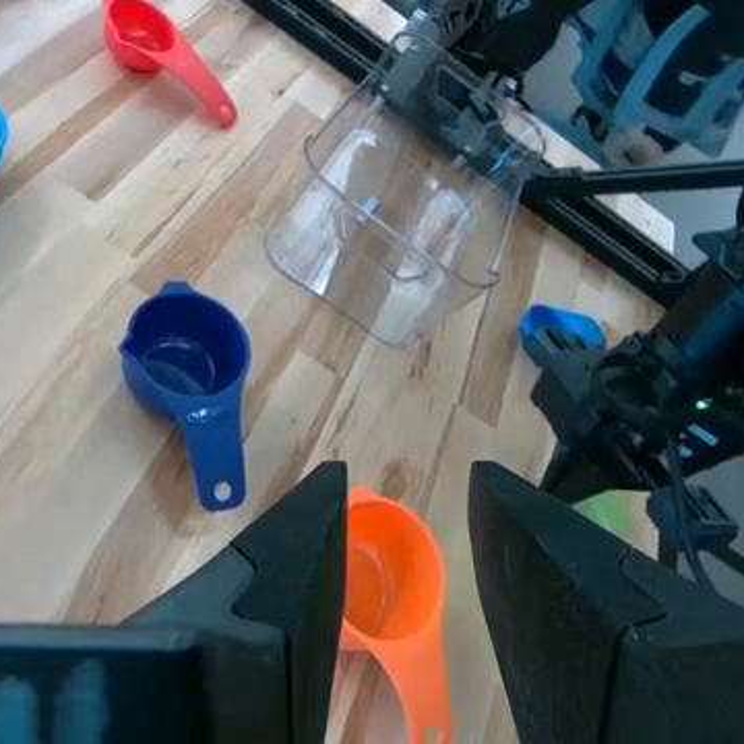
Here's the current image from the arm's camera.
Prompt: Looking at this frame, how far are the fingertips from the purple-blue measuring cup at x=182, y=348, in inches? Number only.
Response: 14.5

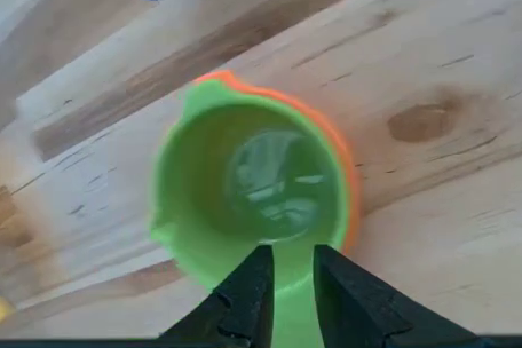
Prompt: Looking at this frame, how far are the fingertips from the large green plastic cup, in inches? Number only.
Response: 3.4

